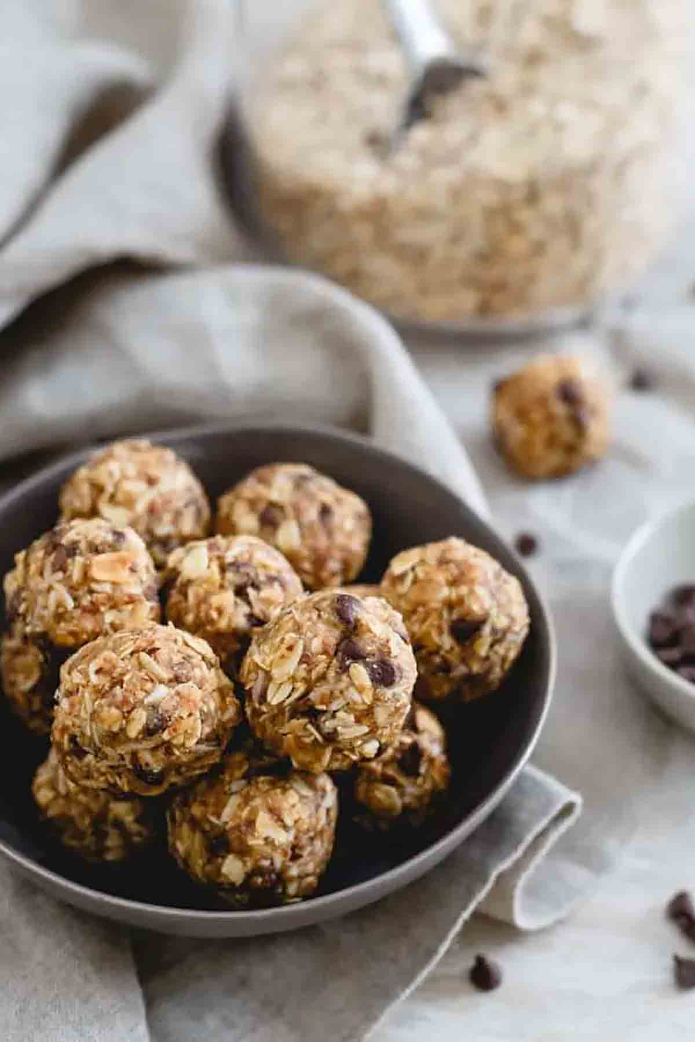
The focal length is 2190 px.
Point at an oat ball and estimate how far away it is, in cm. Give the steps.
Pixel: (142, 711)
Edge pixels: (52, 740), (229, 682)
Size in the image = sqrt((229 - 52)^2 + (740 - 682)^2) = 186 px
Real size ≈ 3.8 cm
Depth = focal length * real size / size in the image = 2190 * 3.8 / 186 = 44.7 cm
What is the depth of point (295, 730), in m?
0.446
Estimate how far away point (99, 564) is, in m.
0.474
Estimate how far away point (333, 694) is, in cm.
44.3
